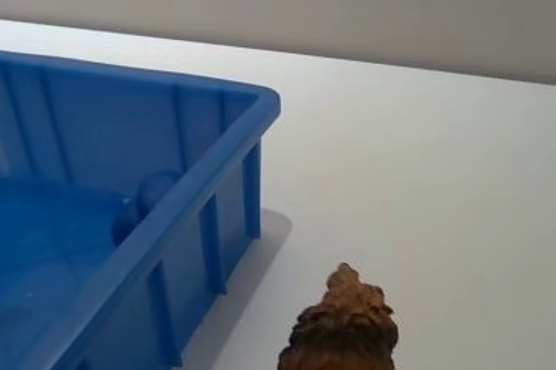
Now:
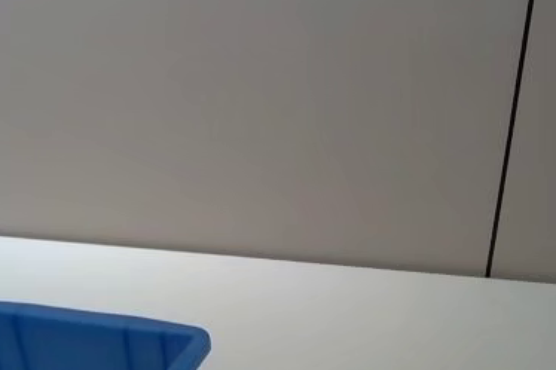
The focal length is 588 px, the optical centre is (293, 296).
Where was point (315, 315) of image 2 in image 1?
[386, 116]
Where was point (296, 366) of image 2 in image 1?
[366, 165]
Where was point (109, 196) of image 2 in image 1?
out of view
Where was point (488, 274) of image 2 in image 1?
out of view
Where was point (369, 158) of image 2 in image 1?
out of view
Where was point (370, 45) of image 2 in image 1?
out of view
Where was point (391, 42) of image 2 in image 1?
out of view
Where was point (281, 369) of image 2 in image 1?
[349, 166]
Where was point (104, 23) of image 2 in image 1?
out of view
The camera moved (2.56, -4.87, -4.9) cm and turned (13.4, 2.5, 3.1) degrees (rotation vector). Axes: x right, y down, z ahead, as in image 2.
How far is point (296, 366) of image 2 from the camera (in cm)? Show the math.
In image 1: (366, 165)
Lens distortion: small
Corrected for the turn = (366, 165) rotated by (-13.4, -2.5, -3.1) degrees = (335, 302)
Shift in y = 302 - 366 = -64 px
Pixels from centre = 302 - 296 = 6 px
Depth = (focal length × move down - pixels from centre × move ahead) / shift = (588 × (-4.87) - 6 × (-4.9)) / (-64) = (-2863.56 - (-29.4)) / (-64) = -2834.16 / (-64) = 44.3 cm
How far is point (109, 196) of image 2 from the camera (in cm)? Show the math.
In image 1: out of view, so can't triangulate
Depth ≈ 61.4 cm
